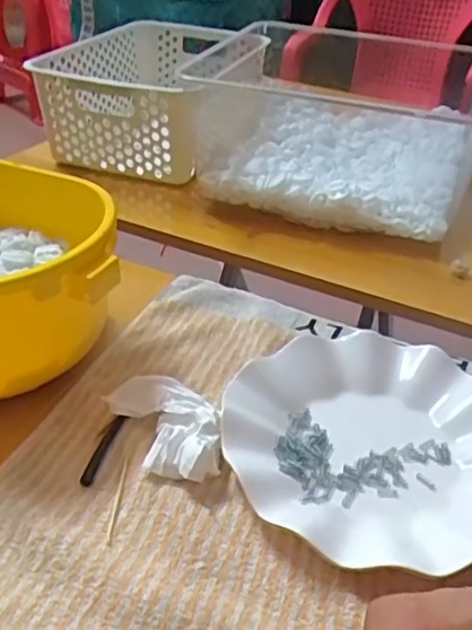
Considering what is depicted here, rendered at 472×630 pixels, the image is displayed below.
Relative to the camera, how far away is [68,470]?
38.1 cm

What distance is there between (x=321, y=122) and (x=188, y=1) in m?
0.80

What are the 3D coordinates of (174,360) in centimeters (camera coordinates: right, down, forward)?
(-4.4, 3.3, 46.5)

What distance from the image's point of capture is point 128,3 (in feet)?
4.60

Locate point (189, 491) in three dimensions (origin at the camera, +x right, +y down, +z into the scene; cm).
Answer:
(-2.7, 10.1, 37.1)

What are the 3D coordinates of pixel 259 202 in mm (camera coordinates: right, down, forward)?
(24, -115, 648)

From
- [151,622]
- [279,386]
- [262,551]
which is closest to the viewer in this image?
[151,622]

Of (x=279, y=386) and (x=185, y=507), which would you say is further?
(x=279, y=386)

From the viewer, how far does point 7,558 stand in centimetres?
33.4

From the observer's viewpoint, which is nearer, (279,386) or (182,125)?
(279,386)

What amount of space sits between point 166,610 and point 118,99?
20.14 inches

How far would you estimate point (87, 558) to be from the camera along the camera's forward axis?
332mm

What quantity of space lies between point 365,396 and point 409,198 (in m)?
0.28

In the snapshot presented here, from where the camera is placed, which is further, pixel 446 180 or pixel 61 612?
pixel 446 180

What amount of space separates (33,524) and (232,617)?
0.376 feet

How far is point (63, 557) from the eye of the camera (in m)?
0.33

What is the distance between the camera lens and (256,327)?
494 mm

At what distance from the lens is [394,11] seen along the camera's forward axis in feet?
5.22

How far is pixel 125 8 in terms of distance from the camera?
1.41 m

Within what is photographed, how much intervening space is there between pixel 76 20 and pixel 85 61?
851mm

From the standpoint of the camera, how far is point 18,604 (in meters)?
0.32

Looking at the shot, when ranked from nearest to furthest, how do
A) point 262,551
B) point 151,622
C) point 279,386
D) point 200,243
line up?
point 151,622, point 262,551, point 279,386, point 200,243

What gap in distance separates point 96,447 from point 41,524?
6.2 centimetres
